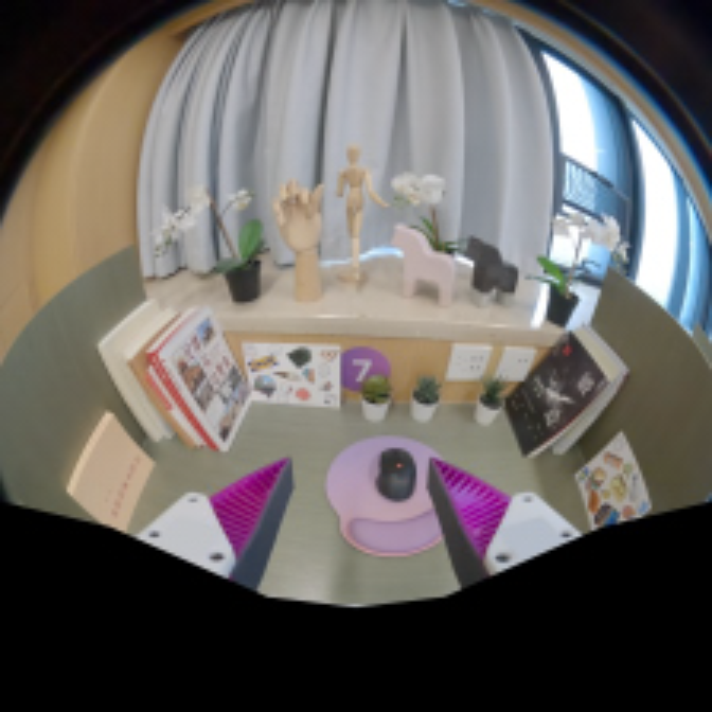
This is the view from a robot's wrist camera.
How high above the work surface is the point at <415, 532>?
~1.7 centimetres

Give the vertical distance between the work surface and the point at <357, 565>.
~0.0 centimetres

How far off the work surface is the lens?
~45.5 centimetres

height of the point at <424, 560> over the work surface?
~0.0 centimetres

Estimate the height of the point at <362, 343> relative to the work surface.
~15.6 centimetres

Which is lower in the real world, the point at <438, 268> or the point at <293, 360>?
The point at <293, 360>

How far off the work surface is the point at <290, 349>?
~13.9 centimetres

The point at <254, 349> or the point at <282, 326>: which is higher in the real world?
The point at <282, 326>

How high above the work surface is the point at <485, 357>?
~13.8 centimetres

